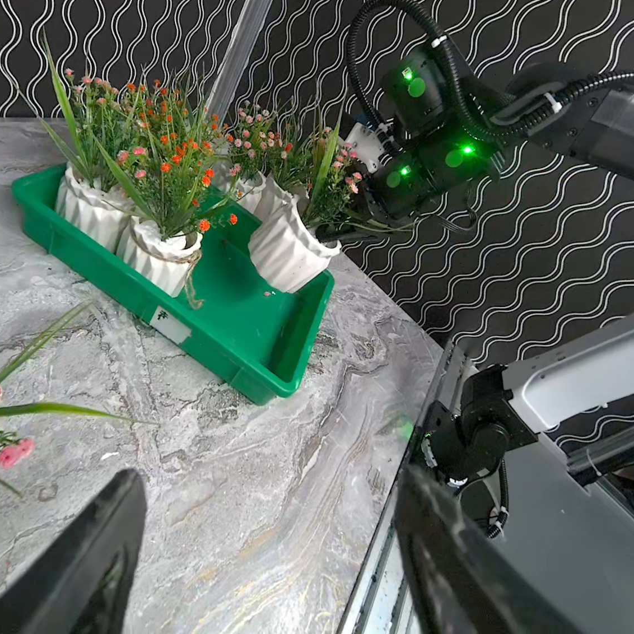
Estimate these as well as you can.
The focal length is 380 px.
Which is nearer the gripper, the white sticker or the green tray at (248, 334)?
Answer: The white sticker
